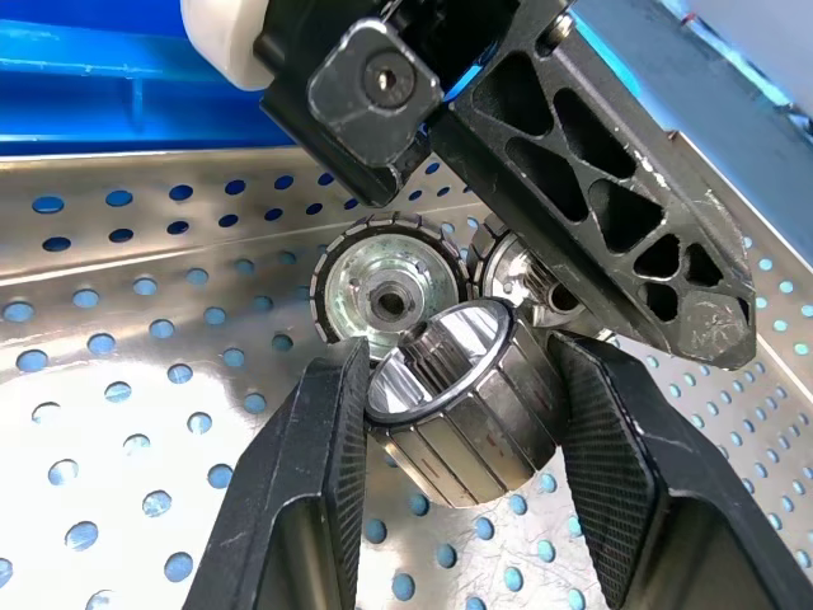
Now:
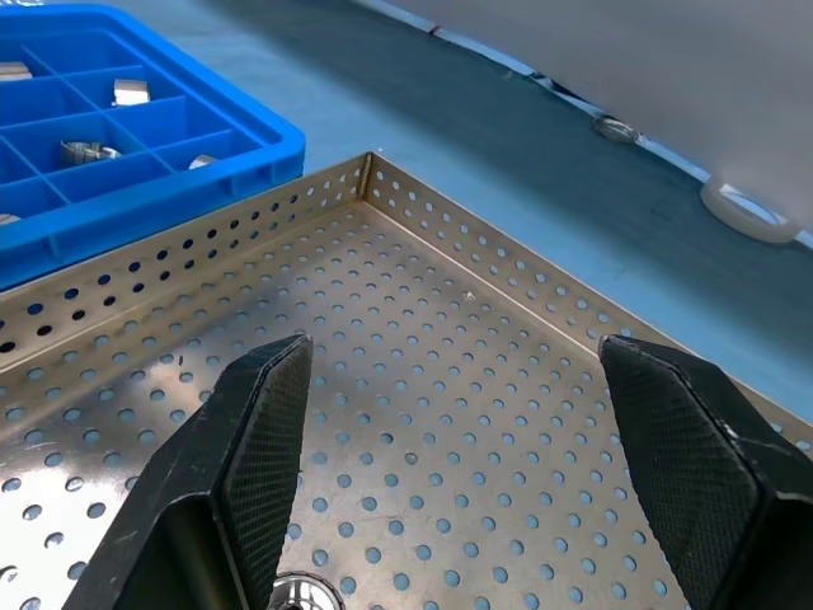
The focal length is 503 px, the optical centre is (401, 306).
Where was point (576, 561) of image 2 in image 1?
out of view
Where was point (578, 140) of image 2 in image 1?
out of view
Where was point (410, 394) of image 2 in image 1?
hidden
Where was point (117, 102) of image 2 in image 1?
out of view
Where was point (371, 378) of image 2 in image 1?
hidden
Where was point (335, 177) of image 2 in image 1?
hidden
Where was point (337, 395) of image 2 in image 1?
hidden
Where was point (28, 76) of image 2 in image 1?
out of view
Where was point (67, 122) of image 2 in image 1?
out of view
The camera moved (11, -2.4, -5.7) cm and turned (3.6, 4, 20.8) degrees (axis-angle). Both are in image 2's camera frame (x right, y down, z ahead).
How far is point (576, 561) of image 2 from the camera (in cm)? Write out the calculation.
Same point in image 1: out of view, so can't triangulate
Depth by eye ≈ 21.3 cm
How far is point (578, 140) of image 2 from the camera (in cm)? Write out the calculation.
Same point in image 1: out of view, so can't triangulate
Depth by eye ≈ 53.7 cm
